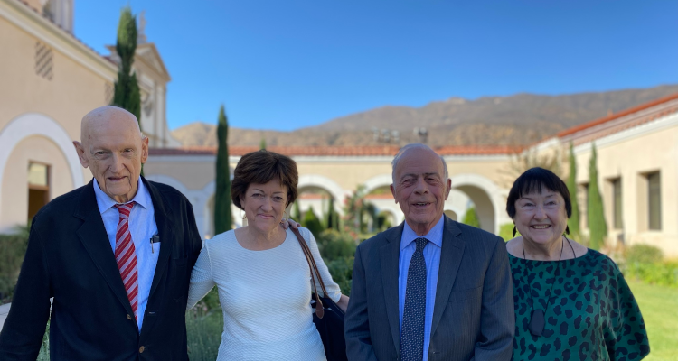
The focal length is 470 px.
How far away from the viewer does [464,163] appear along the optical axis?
17.5 metres

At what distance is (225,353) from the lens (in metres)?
2.37

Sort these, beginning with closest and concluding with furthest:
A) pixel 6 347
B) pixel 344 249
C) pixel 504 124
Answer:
1. pixel 6 347
2. pixel 344 249
3. pixel 504 124

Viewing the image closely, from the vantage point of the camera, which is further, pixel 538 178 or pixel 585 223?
pixel 585 223

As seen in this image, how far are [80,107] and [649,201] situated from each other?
48.5 feet

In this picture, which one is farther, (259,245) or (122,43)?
(122,43)

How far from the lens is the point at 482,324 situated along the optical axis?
2.09 meters

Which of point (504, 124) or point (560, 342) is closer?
point (560, 342)

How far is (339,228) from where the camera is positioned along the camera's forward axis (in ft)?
68.9

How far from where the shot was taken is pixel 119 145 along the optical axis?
211cm

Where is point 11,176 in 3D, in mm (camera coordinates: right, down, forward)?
(-6562, -81, 9375)

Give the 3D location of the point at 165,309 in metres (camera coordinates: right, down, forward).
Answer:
(-0.81, 0.60, 2.20)

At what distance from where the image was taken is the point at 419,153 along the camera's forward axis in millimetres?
2244

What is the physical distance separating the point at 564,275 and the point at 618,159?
40.6 ft

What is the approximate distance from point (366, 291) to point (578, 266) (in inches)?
44.8

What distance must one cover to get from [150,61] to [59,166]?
8244 millimetres

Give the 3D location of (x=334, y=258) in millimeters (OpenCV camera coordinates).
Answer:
(-72, 1387, 8305)

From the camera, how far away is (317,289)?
8.65 feet

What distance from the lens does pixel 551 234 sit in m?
2.46

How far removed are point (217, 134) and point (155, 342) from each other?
1142 cm

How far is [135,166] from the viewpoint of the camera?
7.19 ft

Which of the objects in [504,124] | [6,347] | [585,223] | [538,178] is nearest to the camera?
[6,347]

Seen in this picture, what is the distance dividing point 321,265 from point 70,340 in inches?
48.6
